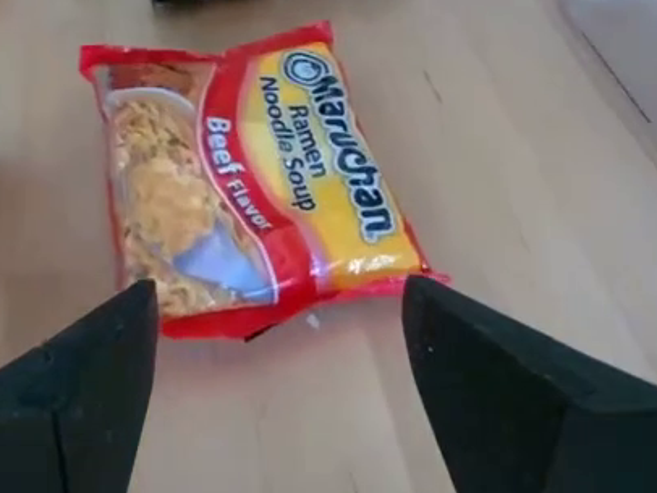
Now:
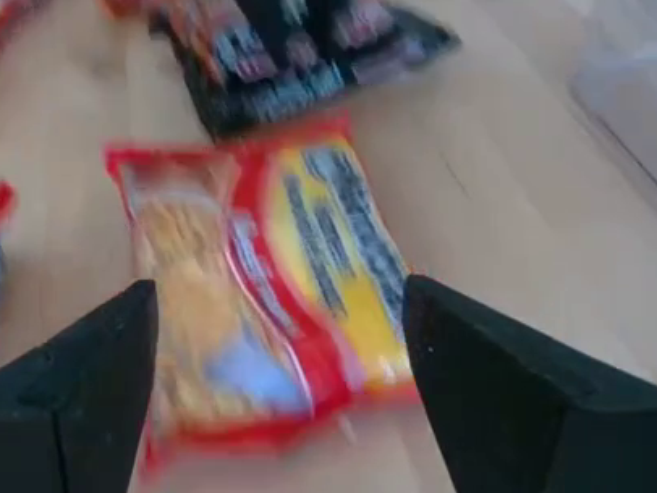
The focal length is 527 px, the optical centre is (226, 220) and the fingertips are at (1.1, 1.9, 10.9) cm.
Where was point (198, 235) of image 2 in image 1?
[171, 130]
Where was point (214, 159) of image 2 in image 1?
[189, 59]
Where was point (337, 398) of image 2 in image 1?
[304, 293]
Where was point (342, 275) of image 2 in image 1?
[314, 173]
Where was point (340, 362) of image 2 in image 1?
[309, 260]
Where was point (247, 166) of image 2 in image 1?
[223, 67]
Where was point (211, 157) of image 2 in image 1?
[186, 57]
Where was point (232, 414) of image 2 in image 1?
[202, 306]
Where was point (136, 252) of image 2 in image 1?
[110, 149]
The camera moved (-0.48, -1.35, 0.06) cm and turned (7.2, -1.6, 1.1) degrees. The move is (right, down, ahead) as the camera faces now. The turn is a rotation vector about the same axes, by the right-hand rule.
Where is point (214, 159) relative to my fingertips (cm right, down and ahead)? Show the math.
Match in image 1: (189, 59)
Lens distortion: small
With the camera's turn undone = (189, 59) rotated by (-7.2, 1.6, -1.1) degrees = (202, 130)
Shift in y = 130 - 159 = -29 px
Pixels from centre = 130 - 220 = -90 px
Depth = (focal length · move down - pixels from centre · move ahead) / shift = (527 · (-1.35) - (-90) · 0.06) / (-29) = (-711.45 - (-5.4)) / (-29) = -706.05 / (-29) = 24.3 cm
Right of the camera = (x - centre x) · depth / focal length = (214 - 226) · 24.3 / 527 = -0.6 cm
Down from the camera = (y - centre y) · depth / focal length = (159 - 220) · 24.3 / 527 = -2.8 cm
Offset = (right, down, depth) - fingertips = (-0.6, -2.8, 24.3) - (1.1, 1.9, 10.9) = (-1.7, -4.7, 13.4) cm
Between the fingers? no
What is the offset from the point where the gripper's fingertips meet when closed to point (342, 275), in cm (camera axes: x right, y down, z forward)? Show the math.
Match in image 1: (314, 173)
Lens distortion: small
With the camera's turn undone = (314, 173) rotated by (-7.2, 1.6, -1.1) degrees = (329, 237)
Shift in y = 237 - 275 = -38 px
Pixels from centre = 237 - 220 = 17 px
Depth = (focal length · move down - pixels from centre · move ahead) / shift = (527 · (-1.35) - 17 · 0.06) / (-38) = (-711.45 - 1.02) / (-38) = -712.47 / (-38) = 18.7 cm
Right of the camera = (x - centre x) · depth / focal length = (342 - 226) · 18.7 / 527 = 4.1 cm
Down from the camera = (y - centre y) · depth / focal length = (275 - 220) · 18.7 / 527 = 2.0 cm
Offset = (right, down, depth) - fingertips = (4.1, 2.0, 18.7) - (1.1, 1.9, 10.9) = (3.0, 0.1, 7.8) cm
Between the fingers? no
